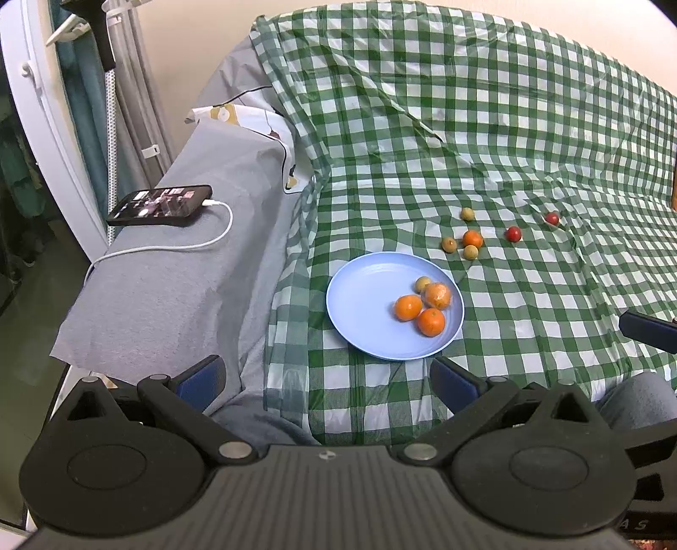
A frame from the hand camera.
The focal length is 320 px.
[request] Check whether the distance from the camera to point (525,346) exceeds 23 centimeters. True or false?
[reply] true
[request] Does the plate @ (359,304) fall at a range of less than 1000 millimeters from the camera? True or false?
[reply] true
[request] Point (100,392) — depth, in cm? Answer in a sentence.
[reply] Point (100,392) is at a depth of 7.2 centimeters.
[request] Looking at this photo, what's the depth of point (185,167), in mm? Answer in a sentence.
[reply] Looking through the camera, point (185,167) is about 460 millimeters away.
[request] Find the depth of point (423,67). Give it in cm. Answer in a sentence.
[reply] In this image, the depth of point (423,67) is roughly 59.1 centimeters.
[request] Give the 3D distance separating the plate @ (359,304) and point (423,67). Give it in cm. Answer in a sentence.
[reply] The estimated distance from point (423,67) to the plate @ (359,304) is 58.0 centimeters.
